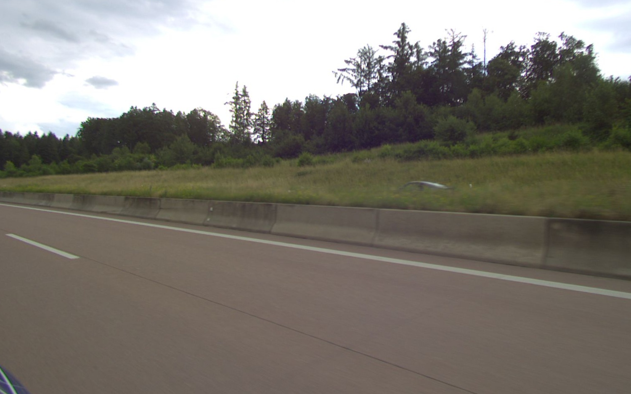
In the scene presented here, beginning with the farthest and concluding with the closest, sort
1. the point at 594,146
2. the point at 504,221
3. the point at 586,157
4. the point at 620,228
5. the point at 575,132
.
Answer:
the point at 575,132 → the point at 594,146 → the point at 586,157 → the point at 504,221 → the point at 620,228

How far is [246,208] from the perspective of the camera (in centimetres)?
1263

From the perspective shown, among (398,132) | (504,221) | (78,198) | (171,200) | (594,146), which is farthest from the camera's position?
(398,132)

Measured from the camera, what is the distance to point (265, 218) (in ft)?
39.3

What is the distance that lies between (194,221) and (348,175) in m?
32.5

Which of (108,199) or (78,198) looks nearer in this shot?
(108,199)

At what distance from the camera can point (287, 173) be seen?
54.2m

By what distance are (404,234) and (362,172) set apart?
3649cm

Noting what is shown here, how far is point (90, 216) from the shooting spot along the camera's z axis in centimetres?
1965

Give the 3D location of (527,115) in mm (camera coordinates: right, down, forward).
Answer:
(27137, -10151, 51612)

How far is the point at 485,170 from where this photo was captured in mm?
34808

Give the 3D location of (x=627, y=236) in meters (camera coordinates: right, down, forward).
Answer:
(4.57, 0.56, 5.90)

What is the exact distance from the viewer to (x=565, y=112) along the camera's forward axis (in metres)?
48.5

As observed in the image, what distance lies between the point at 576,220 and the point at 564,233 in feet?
0.86

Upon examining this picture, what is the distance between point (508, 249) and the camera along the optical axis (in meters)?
7.11

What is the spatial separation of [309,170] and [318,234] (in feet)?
138

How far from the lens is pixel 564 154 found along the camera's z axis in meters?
33.5

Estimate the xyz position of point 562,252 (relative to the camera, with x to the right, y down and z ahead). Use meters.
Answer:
(3.92, 0.85, 6.48)

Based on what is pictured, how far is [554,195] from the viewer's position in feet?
25.2

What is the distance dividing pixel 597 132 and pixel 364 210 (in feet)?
137

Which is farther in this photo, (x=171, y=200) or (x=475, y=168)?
(x=475, y=168)

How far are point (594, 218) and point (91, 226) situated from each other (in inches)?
595

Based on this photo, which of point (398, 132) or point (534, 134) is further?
point (398, 132)
